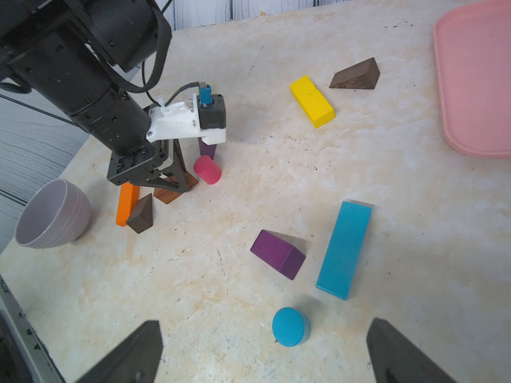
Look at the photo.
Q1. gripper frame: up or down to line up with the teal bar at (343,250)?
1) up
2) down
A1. 2) down

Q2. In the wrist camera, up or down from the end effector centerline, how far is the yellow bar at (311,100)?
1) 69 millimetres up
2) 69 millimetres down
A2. 1) 69 millimetres up

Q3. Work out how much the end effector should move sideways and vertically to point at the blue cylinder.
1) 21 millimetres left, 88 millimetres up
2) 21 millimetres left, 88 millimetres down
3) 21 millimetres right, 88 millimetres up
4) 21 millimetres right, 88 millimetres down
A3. 4) 21 millimetres right, 88 millimetres down

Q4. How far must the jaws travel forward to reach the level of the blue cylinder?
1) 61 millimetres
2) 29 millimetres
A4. 1) 61 millimetres

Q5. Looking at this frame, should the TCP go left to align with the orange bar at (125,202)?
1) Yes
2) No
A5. 1) Yes

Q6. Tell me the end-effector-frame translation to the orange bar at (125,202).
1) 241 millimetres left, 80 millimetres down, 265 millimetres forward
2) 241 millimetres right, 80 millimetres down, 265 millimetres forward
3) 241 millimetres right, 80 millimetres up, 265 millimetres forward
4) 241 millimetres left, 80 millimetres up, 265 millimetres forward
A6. 1) 241 millimetres left, 80 millimetres down, 265 millimetres forward

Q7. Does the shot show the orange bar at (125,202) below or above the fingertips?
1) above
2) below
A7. 1) above

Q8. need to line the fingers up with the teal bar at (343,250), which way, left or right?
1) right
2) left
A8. 1) right

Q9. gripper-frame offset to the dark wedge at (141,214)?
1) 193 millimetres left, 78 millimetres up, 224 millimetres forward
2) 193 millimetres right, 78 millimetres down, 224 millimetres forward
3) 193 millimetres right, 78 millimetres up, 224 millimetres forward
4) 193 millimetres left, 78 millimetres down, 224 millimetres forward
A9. 4) 193 millimetres left, 78 millimetres down, 224 millimetres forward

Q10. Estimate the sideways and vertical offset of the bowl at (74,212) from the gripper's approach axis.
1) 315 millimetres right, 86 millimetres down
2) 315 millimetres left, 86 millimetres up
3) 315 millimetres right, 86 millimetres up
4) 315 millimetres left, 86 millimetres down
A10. 4) 315 millimetres left, 86 millimetres down

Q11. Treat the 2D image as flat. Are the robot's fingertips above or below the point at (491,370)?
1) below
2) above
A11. 2) above

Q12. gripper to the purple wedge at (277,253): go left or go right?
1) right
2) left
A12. 1) right

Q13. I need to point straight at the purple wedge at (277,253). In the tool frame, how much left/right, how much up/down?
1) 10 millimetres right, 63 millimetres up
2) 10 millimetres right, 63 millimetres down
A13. 2) 10 millimetres right, 63 millimetres down

